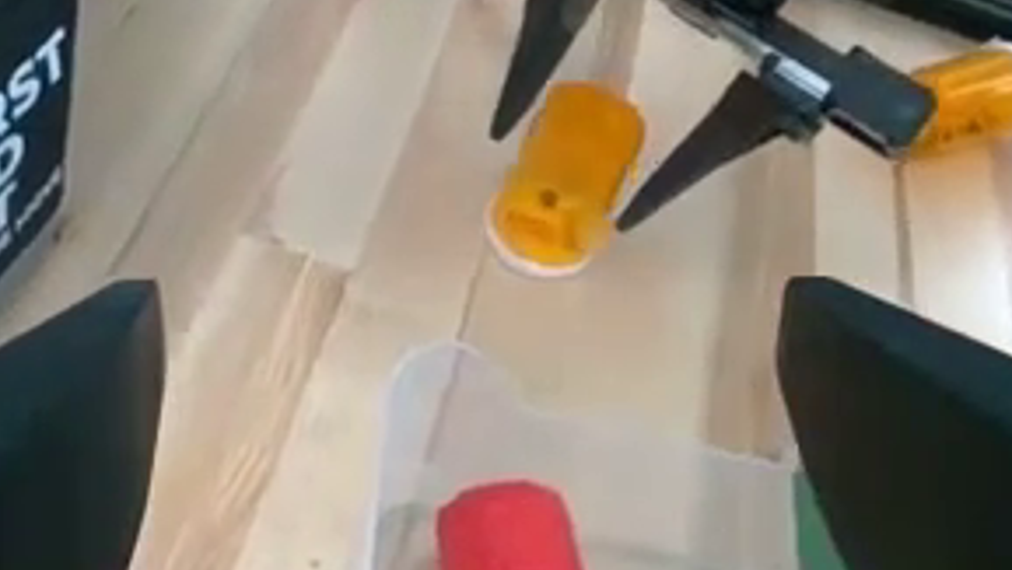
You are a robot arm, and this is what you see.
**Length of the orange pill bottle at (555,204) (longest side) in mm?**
78 mm

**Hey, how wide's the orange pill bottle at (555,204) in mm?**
40 mm

